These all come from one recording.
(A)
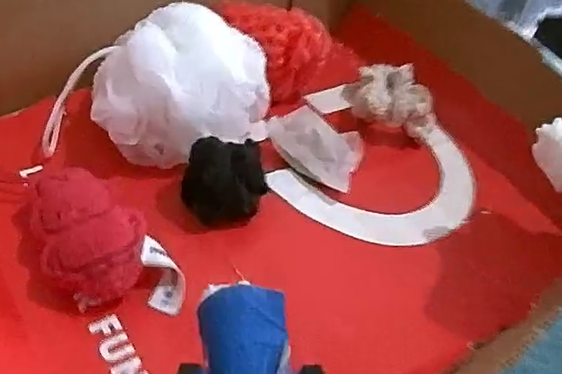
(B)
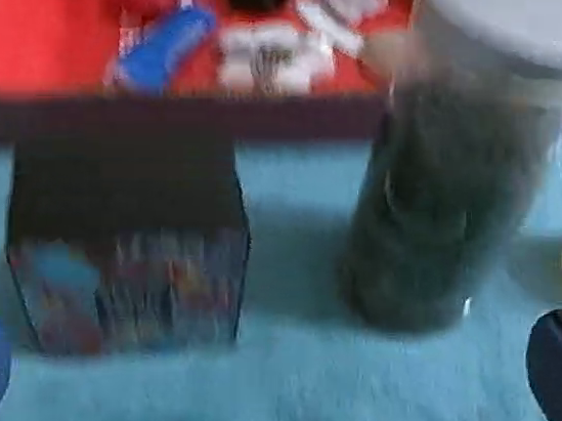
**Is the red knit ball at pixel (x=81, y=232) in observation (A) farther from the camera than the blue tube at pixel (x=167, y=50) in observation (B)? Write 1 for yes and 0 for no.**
0

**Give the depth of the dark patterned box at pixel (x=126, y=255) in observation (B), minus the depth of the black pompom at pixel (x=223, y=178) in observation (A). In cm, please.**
-5.2 cm

